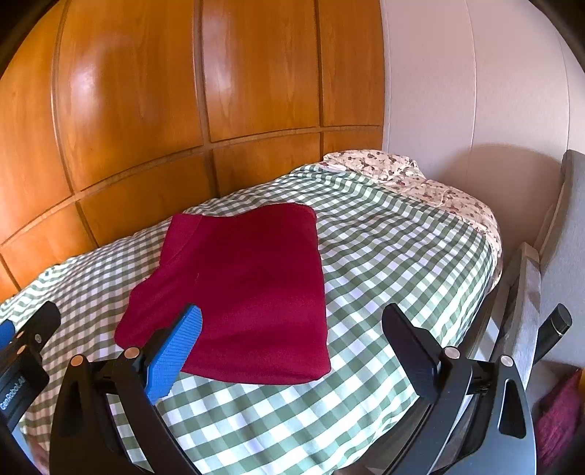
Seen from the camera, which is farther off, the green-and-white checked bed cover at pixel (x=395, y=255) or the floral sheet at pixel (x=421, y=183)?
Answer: The floral sheet
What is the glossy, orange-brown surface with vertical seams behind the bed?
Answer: Wooden panelling
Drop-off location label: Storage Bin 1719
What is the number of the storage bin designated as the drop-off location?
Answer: The designated storage bin is number 1719.
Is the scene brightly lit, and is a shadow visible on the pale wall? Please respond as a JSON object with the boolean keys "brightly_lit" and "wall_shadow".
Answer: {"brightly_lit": true, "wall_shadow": true}
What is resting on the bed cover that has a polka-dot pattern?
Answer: The cover is checked, not polka-dotted; a dark red cloth item rests on it.
